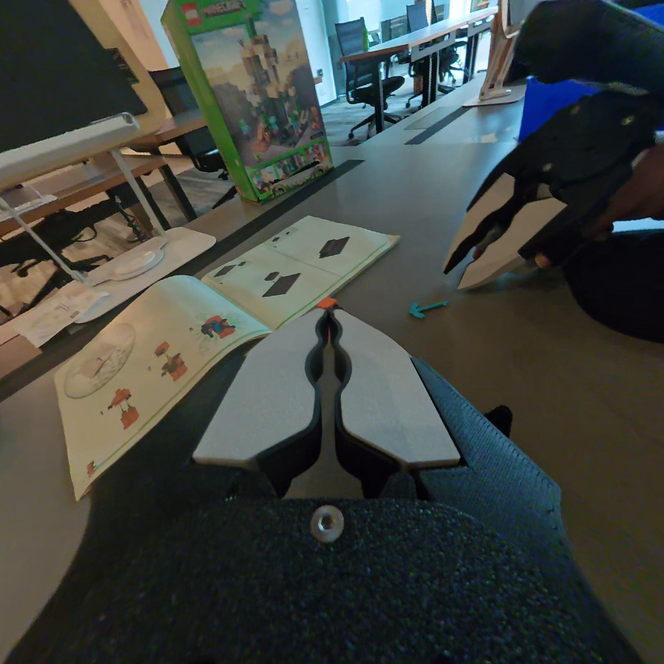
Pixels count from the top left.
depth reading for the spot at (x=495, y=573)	0.044 m.
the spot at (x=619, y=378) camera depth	0.182 m.
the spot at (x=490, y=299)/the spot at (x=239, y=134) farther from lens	The spot at (x=239, y=134).
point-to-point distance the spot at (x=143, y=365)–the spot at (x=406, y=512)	0.281 m.
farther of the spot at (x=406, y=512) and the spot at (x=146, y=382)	The spot at (x=146, y=382).
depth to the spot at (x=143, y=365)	0.259 m.
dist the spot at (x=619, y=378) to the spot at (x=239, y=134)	0.577 m.
